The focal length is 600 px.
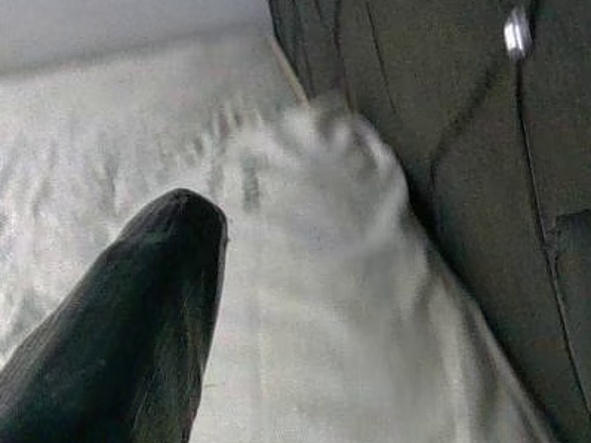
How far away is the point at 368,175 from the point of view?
1.666 ft

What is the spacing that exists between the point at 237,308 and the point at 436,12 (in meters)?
0.22

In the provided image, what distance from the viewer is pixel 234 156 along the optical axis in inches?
22.16

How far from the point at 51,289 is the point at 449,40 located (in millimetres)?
562

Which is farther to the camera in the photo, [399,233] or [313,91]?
[313,91]

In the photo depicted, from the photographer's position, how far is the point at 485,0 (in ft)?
0.94

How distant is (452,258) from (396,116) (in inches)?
5.26

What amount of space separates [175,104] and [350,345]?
0.81 m

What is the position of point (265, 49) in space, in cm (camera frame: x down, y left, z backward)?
(-34.1, 5.7, -119.2)

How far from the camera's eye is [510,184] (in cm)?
30.4

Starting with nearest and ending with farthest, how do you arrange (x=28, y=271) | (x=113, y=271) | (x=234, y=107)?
1. (x=113, y=271)
2. (x=28, y=271)
3. (x=234, y=107)

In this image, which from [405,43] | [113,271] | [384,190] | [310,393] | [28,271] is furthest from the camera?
[28,271]

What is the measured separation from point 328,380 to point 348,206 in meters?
0.17

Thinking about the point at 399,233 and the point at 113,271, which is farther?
the point at 399,233

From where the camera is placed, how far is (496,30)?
0.28 meters

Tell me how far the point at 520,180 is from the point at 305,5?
1.906ft

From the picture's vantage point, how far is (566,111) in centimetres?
23.7

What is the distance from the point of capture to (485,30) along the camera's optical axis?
0.960ft

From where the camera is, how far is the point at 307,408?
0.32 metres

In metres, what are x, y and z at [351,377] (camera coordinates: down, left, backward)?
(0.084, -0.031, -0.327)

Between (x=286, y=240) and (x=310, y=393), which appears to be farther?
(x=286, y=240)

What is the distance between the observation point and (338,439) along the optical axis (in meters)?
0.30

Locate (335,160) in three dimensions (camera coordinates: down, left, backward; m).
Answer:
(-0.053, -0.036, -0.524)
